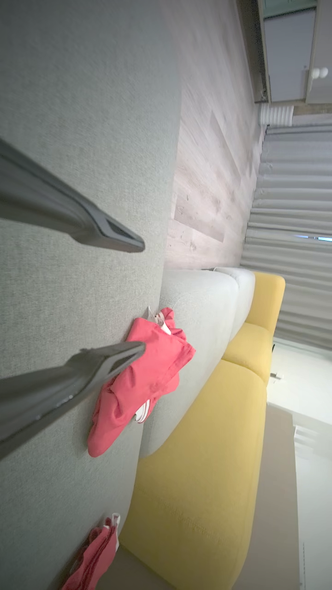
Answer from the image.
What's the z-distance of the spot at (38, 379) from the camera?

0.07 m

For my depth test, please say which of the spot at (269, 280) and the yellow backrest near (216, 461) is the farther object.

The spot at (269, 280)

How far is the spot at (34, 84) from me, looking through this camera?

0.16 m

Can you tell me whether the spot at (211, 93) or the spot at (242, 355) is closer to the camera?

The spot at (211, 93)

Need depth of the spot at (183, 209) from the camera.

1.30 m

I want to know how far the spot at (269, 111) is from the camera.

2.38 m

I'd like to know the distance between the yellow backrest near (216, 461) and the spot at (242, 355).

1.03 m

